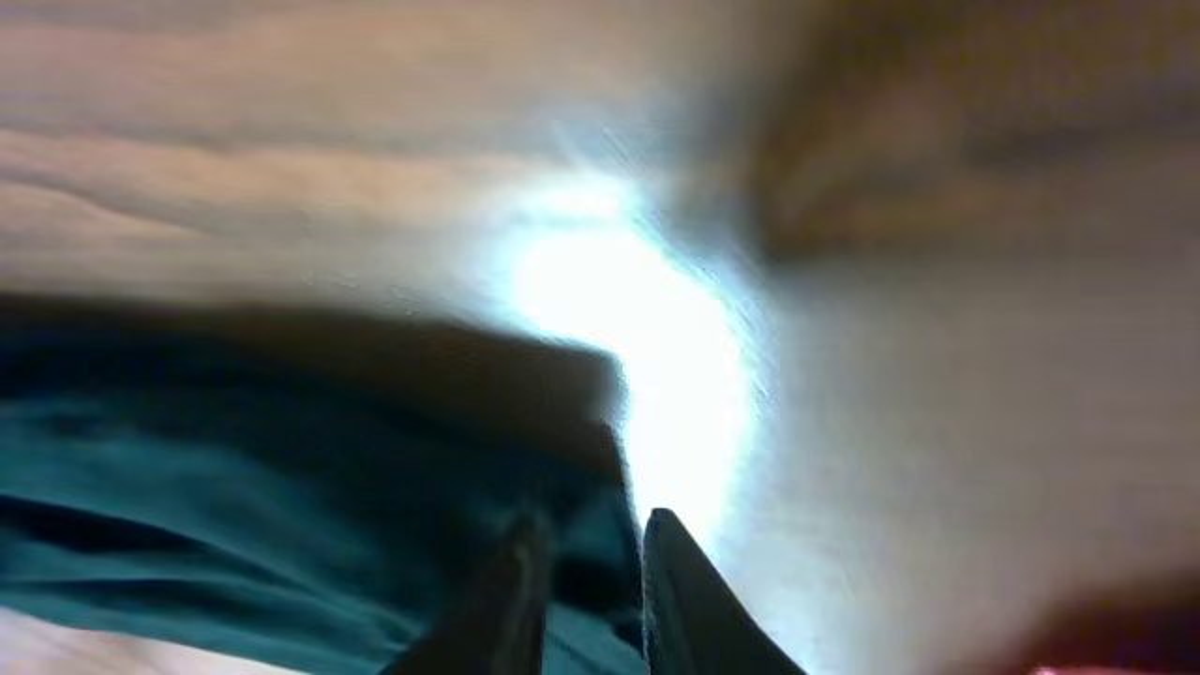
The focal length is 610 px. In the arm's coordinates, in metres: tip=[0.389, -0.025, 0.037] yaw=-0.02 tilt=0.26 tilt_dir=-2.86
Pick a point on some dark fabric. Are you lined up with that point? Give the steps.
Dark fabric: at (239, 449)
Where the gripper would land: (649, 386)
Error right in the image: about -0.095 m
Error up in the image: about -0.020 m
Image right, in the arm's axes = (cos(yaw), sin(yaw)) = (cos(-0.02), sin(-0.02)) = (1.000, -0.020)
Image up, in the arm's axes = (-sin(yaw), cos(yaw)) = (0.020, 1.000)
Move = error right * image right + error up * image up = -0.095 * (1.000, -0.020) + (-0.020) * (0.020, 1.000) = (-0.095, -0.018) m
Goal = tip + move = (0.389, -0.025) + (-0.095, -0.018) = (0.294, -0.043) m
Distance to move = sqrt((-0.095)^2 + (-0.018)^2) = 0.097 m
Lined up (within 0.02 m)? 0.097 >= 0.02, so no
